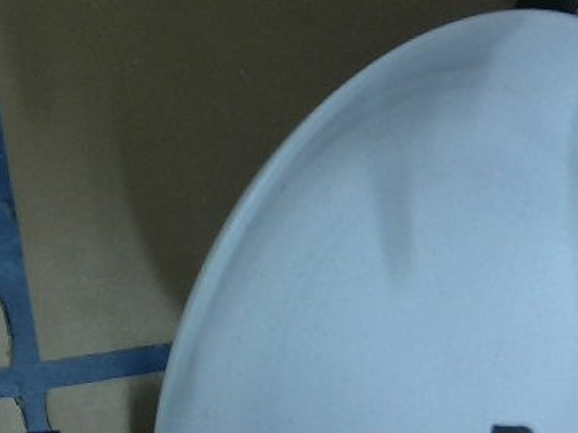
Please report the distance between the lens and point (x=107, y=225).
Roughly 218 mm from the viewpoint.
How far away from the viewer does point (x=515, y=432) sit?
Around 148 mm.
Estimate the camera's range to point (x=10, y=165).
Looks like 204 mm.
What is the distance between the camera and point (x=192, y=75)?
Point (x=192, y=75) sits about 209 mm away.
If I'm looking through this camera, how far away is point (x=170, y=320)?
Looks like 234 mm.
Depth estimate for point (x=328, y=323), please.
The depth is 211 mm.
